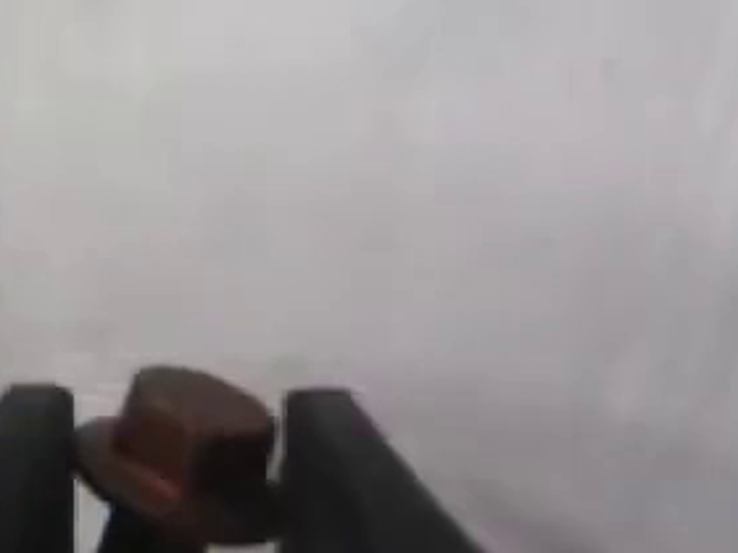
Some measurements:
In three-dimensional space, how far apart are the bolt at (177, 462) and the point at (407, 77) (centimeters)? Answer in JSON.
Answer:
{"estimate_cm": 9.8}
how far away is the point at (1, 114) from the camera in this shot
(Unit: centimeters) Answer in JSON.
Answer:
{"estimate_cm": 19.5}
Which is the more distant of the point at (346, 283) and the bolt at (177, 462)? Answer in JSON.
Answer:
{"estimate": "point at (346, 283)"}
What is the depth value of the point at (407, 77) (centimeters)? Answer in JSON.
Answer:
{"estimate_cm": 20.3}
How far into the scene is the point at (623, 235), counting from the camera (centimeters)? Answer in JSON.
Answer:
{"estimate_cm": 20.5}
Which lies at the greater depth: the point at (183, 514) or the point at (478, 285)? Answer in JSON.
Answer:
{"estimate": "point at (478, 285)"}
How far away from the viewer does the point at (649, 388) sit (centimeters)? Answer in JSON.
Answer:
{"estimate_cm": 20.4}
